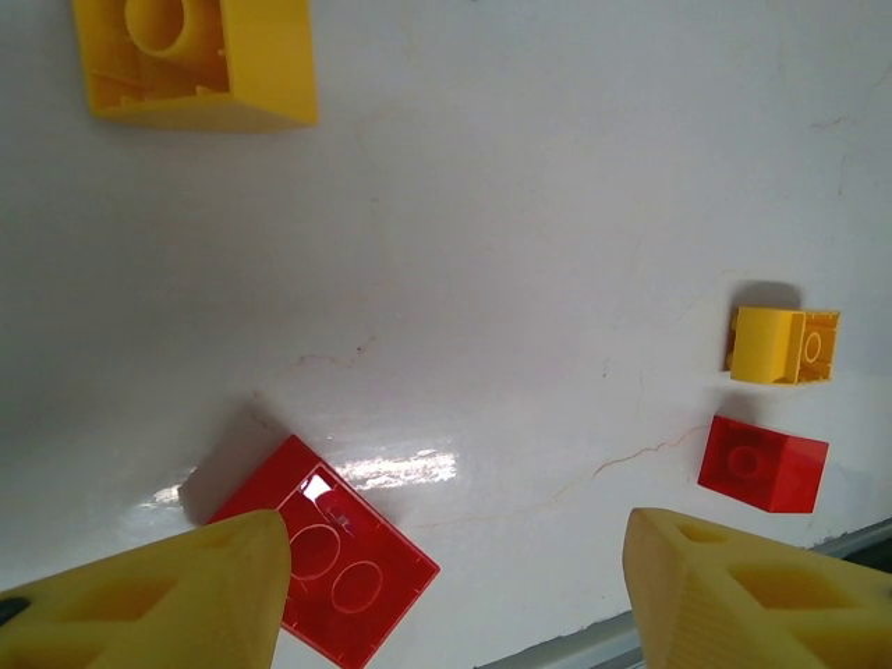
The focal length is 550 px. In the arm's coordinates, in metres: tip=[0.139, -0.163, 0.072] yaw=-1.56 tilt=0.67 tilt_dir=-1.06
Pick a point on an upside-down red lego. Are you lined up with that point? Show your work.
Upside-down red lego: pixel (336, 551)
Going straight down, the gripper lands at: (325, 442)
Gap right in the image: about -0.007 m
Gap up in the image: about -0.017 m
Image right, in the arm's axes = (cos(yaw), sin(yaw)) = (cos(-1.56), sin(-1.56)) = (0.011, -1.000)
Image up, in the arm's axes = (-sin(yaw), cos(yaw)) = (1.000, 0.011)
Move = gap right * image right + gap up * image up = -0.007 * (0.011, -1.000) + (-0.017) * (1.000, 0.011) = (-0.017, 0.007) m
Goal = tip + move = (0.139, -0.163) + (-0.017, 0.007) = (0.122, -0.156) m
Distance to move = sqrt((-0.017)^2 + 0.007^2) = 0.018 m
Lined up (within 0.02 m)? 0.018 < 0.02, so yes
